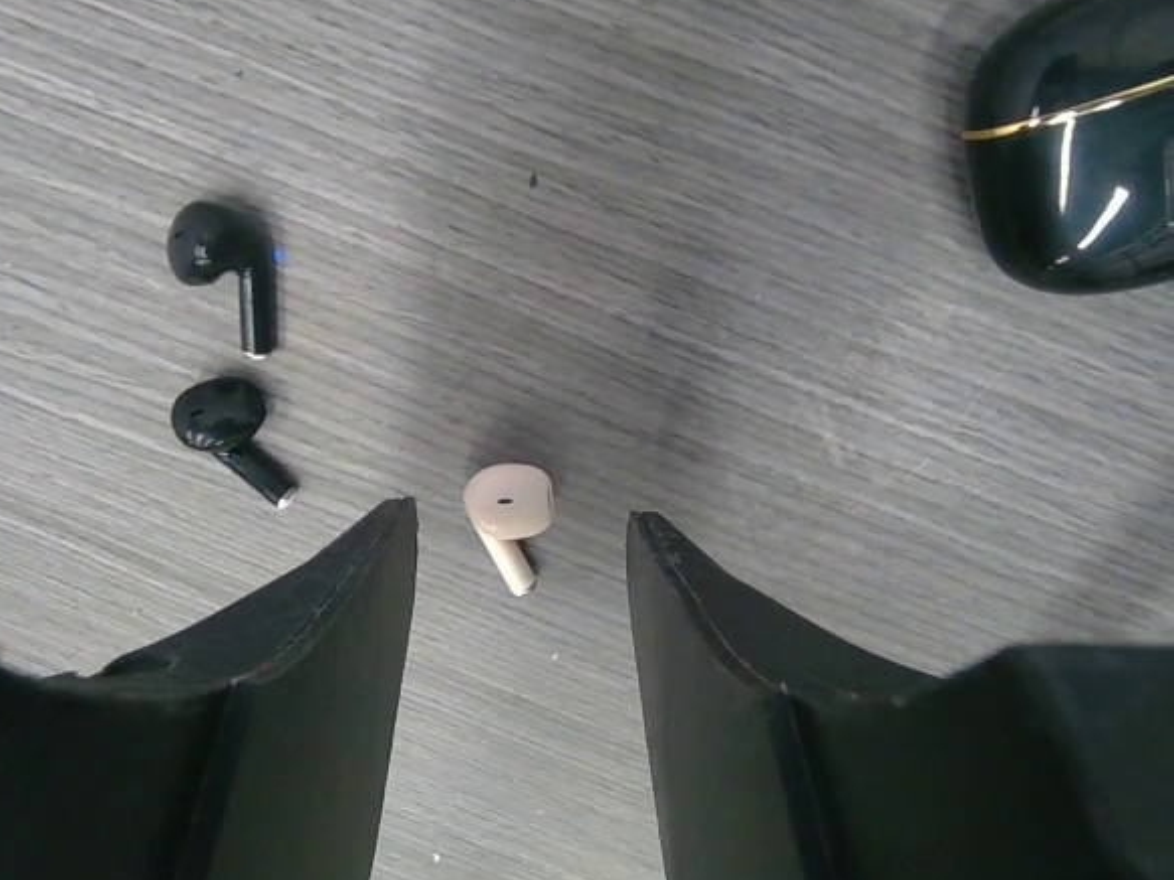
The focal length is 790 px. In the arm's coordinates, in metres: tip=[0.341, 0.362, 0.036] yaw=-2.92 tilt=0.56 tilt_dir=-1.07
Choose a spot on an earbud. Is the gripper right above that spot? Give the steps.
Earbud: pixel (218, 415)
Going straight down, the gripper lands at: (523, 518)
Gap right in the image ≈ -0.062 m
Gap up in the image ≈ 0.018 m
Image right, in the arm's axes = (cos(yaw), sin(yaw)) = (cos(-2.92), sin(-2.92)) = (-0.976, -0.220)
Image up, in the arm's axes = (-sin(yaw), cos(yaw)) = (0.220, -0.976)
Move = gap right × image right + gap up × image up = -0.062 × (-0.976, -0.220) + 0.018 × (0.220, -0.976) = (0.064, -0.004) m
New position = tip + move = (0.341, 0.362) + (0.064, -0.004) = (0.405, 0.358) m
Distance to move = √(0.064² + (-0.004)²) = 0.064 m
Lined up (within 0.02 m)? 0.064 ≥ 0.02, so no
